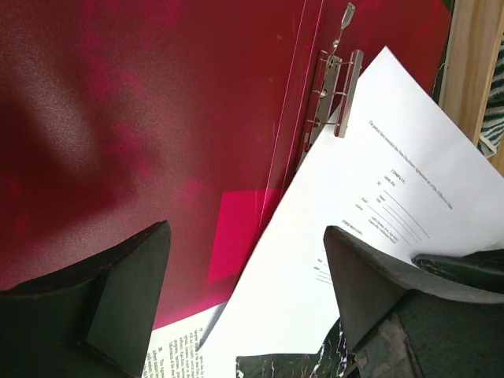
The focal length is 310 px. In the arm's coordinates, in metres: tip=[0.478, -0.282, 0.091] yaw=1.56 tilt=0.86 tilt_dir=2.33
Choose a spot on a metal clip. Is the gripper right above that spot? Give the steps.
Metal clip: at (335, 87)
Where the gripper would land: (179, 194)
Gap right in the picture ≈ 0.133 m
Gap up in the picture ≈ 0.070 m
Picture right, in the arm's axes = (cos(yaw), sin(yaw)) = (cos(1.56), sin(1.56)) = (0.011, 1.000)
Picture up, in the arm's axes = (-sin(yaw), cos(yaw)) = (-1.000, 0.011)
Move = gap right * picture right + gap up * picture up = 0.133 * (0.011, 1.000) + 0.070 * (-1.000, 0.011) = (-0.069, 0.134) m
New position = tip + move = (0.478, -0.282) + (-0.069, 0.134) = (0.409, -0.148) m
Length of the move = sqrt((-0.069)^2 + 0.134^2) = 0.151 m
Lined up (within 0.02 m)? 0.151 >= 0.02, so no
